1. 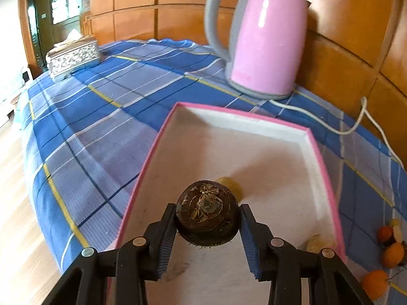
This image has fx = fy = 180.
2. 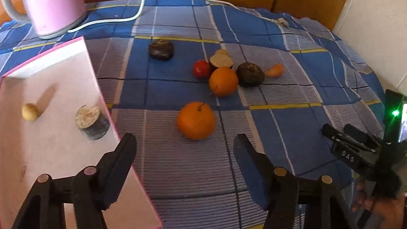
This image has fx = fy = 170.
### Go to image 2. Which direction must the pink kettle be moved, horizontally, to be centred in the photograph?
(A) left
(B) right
B

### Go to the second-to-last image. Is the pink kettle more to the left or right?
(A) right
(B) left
A

